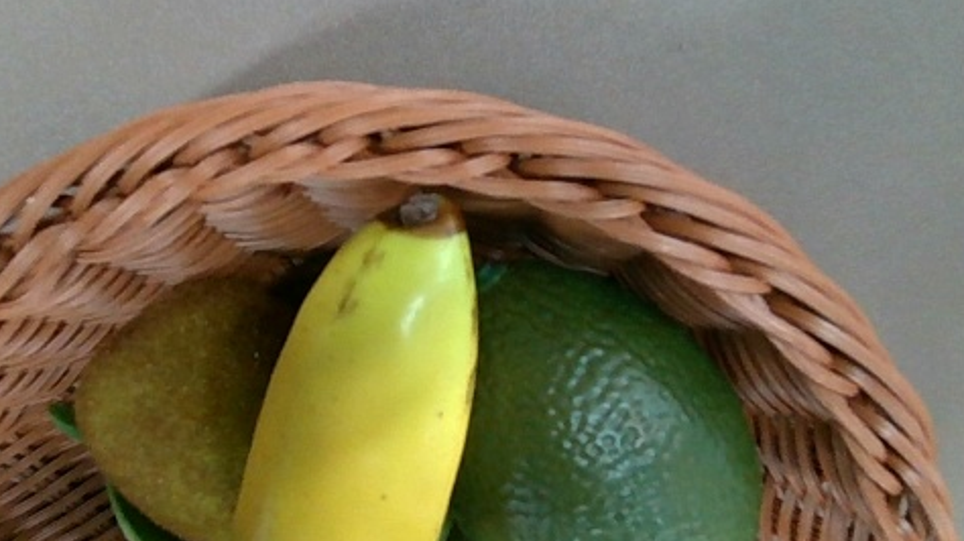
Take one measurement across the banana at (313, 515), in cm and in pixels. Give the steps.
Actual span ≈ 3.8 cm
Edges: (235, 514), (444, 518)
Span in pixels = sqrt((444 - 235)^2 + (518 - 514)^2) = 209 px
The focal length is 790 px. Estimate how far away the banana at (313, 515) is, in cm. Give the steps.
Depth = focal length * actual span / span in pixels = 790 * 3.8 / 209 = 14.4 cm
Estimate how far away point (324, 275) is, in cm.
13.6
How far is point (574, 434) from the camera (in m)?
0.144
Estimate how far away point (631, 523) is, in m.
0.146
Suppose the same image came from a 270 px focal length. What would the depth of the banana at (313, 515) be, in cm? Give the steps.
Depth = focal length * actual span / span in pixels = 270 * 3.8 / 209 = 4.9 cm
